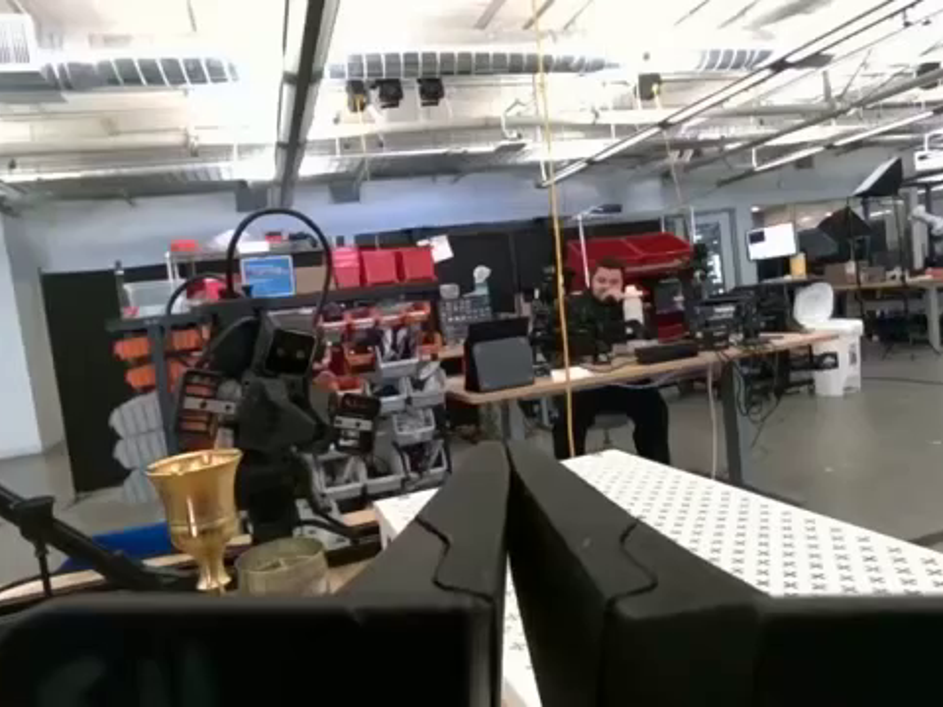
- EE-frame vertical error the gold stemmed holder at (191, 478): 2.2 inches down
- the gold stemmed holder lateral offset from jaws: 3.7 inches left
